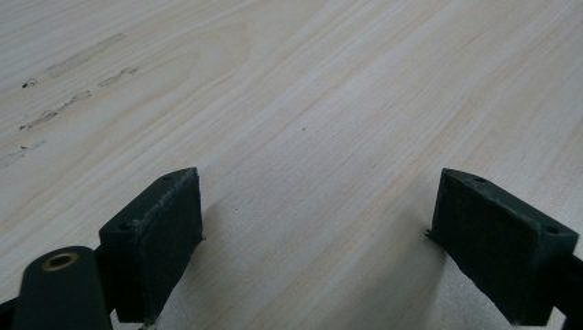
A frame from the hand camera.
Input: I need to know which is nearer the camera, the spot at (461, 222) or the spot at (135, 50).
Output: the spot at (461, 222)
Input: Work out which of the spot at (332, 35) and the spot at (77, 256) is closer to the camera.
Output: the spot at (77, 256)
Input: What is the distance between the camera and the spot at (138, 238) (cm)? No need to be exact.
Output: around 6 cm
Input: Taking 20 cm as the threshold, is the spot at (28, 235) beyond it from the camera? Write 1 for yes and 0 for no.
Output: 0
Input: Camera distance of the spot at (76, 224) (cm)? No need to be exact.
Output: around 11 cm
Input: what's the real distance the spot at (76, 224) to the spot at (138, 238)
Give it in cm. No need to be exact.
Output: around 7 cm
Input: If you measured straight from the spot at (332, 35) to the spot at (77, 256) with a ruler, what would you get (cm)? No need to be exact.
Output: around 15 cm
